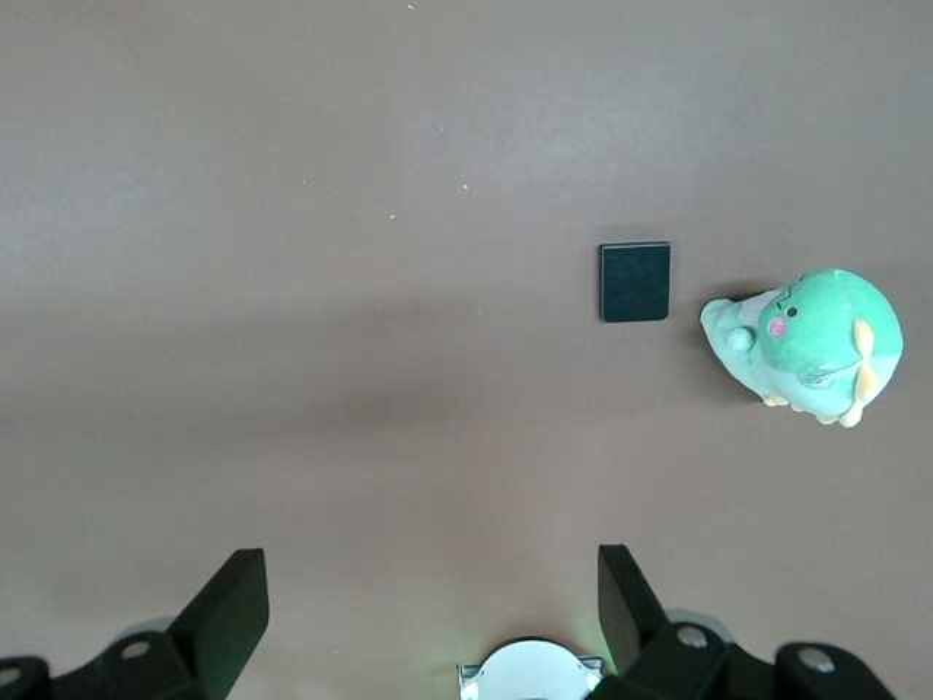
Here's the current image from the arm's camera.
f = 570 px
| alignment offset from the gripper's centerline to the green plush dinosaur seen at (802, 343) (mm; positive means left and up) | (-281, 33) |
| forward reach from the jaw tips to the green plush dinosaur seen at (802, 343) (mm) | 290 |
